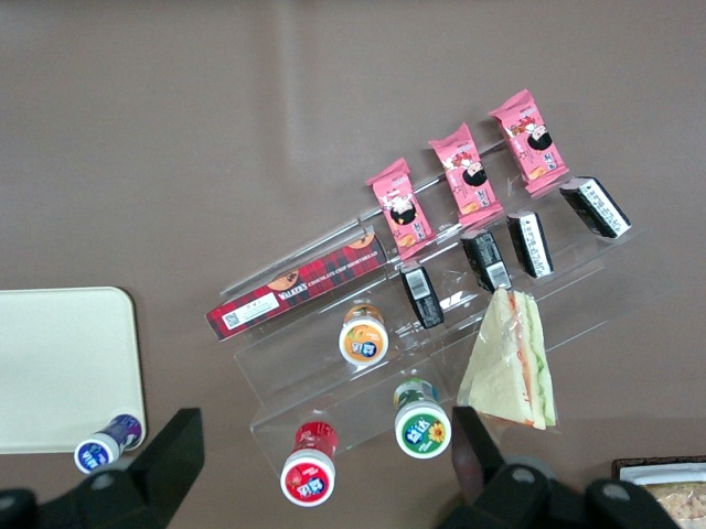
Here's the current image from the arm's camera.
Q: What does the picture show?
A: A clear tiered rack on a grey-brown surface holds pink packets, small black packages, a red tartan box, small white-capped bottles and a wrapped sandwich, with a white tray to the left and dark gripper fingers at the bottom.
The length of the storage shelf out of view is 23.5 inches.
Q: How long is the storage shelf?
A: The storage shelf is 23.5 inches long.
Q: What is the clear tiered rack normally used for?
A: It is normally used to hold and display small items on stepped levels.
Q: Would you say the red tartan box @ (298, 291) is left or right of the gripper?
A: Left.
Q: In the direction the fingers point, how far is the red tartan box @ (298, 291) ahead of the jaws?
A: 37.6 cm.
